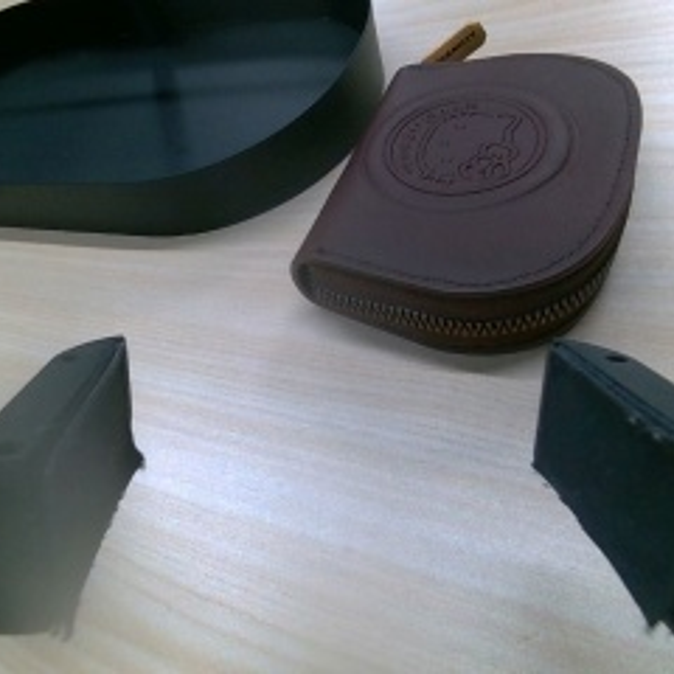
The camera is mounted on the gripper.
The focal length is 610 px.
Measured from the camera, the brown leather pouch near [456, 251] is 16.4 cm away.
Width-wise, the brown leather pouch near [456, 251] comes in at 8.3 cm.
